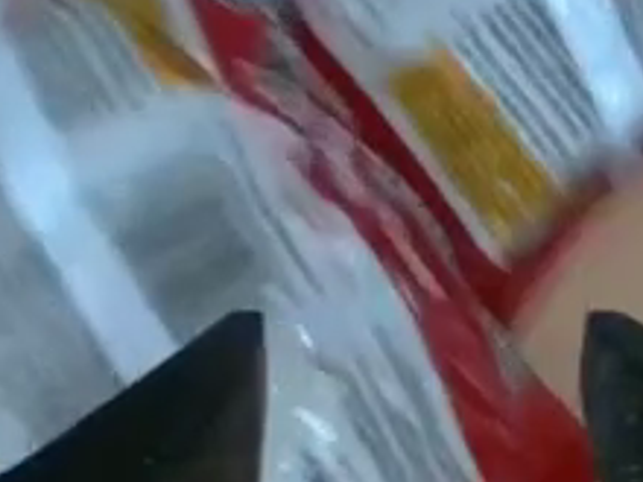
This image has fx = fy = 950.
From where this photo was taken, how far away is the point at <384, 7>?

16 cm.

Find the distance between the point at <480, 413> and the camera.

16 cm.

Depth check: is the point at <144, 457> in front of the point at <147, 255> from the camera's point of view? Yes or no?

Yes.

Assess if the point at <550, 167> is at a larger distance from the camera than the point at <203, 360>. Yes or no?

Yes.

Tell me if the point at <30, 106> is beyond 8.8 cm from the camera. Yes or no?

Yes.

